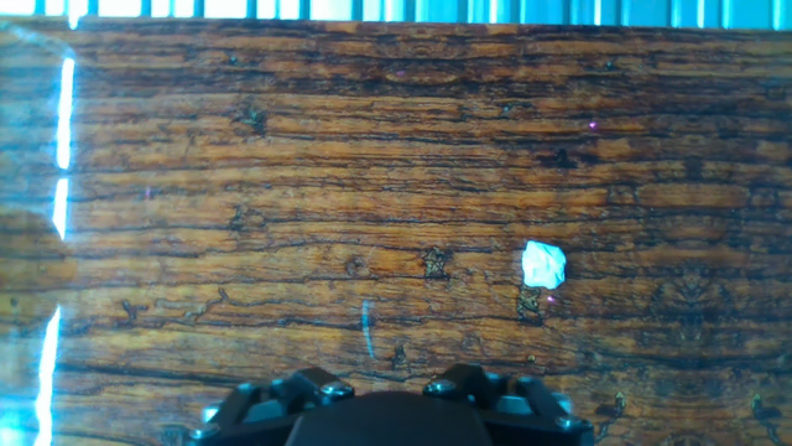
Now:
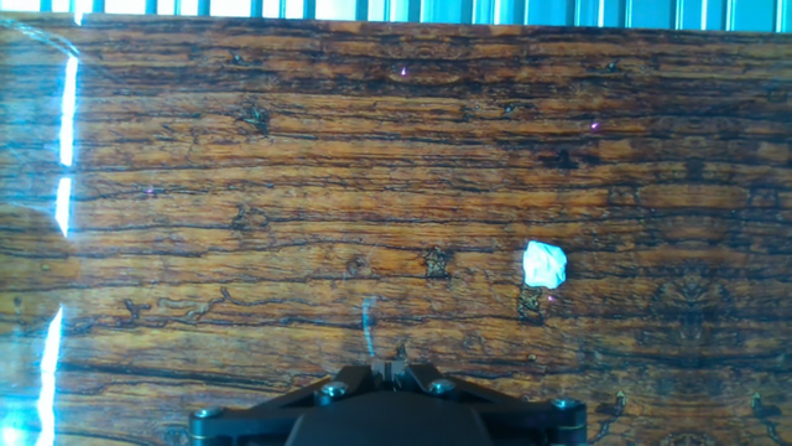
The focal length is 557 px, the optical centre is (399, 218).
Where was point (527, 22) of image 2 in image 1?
[524, 21]
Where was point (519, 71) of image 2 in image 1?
[516, 70]
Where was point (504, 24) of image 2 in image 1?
[500, 23]
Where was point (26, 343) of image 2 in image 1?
[23, 344]
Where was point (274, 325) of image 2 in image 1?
[272, 325]
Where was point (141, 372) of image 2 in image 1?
[139, 372]
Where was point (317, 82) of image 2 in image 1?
[314, 82]
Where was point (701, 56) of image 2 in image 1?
[698, 54]
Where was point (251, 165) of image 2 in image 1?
[249, 165]
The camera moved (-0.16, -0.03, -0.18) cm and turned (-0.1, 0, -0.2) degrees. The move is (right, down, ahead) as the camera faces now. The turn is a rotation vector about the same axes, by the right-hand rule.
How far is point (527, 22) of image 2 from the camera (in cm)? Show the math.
In image 1: (524, 21)
Lens distortion: small
With the camera's turn undone = (524, 21) rotated by (0.1, 0, 0.2) degrees = (525, 20)
Disparity in x = 525 - 527 = -2 px, too small to triangulate
Depth by eye ≈ 42.9 cm
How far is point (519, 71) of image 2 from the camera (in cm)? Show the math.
In image 1: (516, 70)
Lens distortion: small
With the camera's turn undone = (516, 70) rotated by (0.1, 0, 0.2) degrees = (517, 69)
Disparity in x = 517 - 519 = -2 px, too small to triangulate
Depth by eye ≈ 42.9 cm
